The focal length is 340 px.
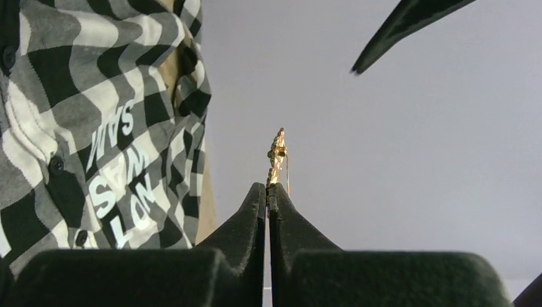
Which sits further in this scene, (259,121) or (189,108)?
(259,121)

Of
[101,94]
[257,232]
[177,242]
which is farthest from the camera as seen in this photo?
[177,242]

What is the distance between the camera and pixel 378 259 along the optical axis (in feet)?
0.11

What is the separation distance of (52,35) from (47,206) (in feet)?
0.37

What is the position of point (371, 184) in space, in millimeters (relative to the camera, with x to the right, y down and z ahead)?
(229, 72, 766)

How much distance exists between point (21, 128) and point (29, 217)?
0.06 metres

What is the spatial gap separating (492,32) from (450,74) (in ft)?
0.32

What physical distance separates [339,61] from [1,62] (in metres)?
0.57

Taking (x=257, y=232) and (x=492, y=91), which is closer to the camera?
(x=257, y=232)

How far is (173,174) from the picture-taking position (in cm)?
47.1

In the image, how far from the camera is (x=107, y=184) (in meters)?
0.30

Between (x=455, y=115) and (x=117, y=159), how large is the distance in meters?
0.65

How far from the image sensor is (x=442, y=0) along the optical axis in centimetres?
11.5

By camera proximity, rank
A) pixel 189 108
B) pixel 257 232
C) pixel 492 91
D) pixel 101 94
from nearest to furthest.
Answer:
1. pixel 257 232
2. pixel 101 94
3. pixel 189 108
4. pixel 492 91

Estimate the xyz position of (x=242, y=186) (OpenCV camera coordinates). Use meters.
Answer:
(-0.065, 0.075, 0.766)

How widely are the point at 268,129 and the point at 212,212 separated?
21.7 centimetres

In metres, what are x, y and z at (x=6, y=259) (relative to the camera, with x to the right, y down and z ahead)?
(-0.152, 0.061, 0.191)

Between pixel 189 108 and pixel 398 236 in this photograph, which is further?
pixel 398 236

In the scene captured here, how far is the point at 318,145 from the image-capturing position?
2.398ft

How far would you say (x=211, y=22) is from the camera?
63.5 centimetres

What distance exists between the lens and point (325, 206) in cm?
78.8

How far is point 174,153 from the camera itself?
0.46 meters

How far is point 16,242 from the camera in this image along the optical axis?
197 millimetres
